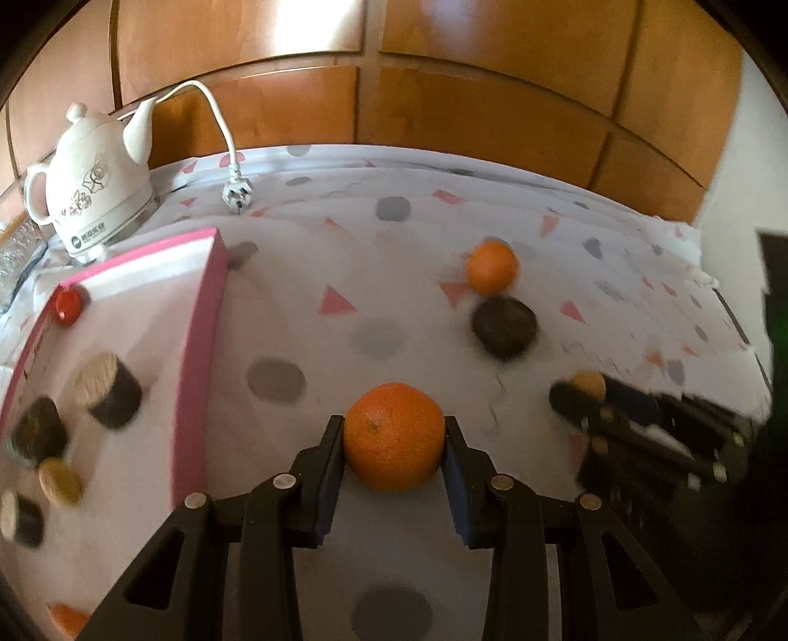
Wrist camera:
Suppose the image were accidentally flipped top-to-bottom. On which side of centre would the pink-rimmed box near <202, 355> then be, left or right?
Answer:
left
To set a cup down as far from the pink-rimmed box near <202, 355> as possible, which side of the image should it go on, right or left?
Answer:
right
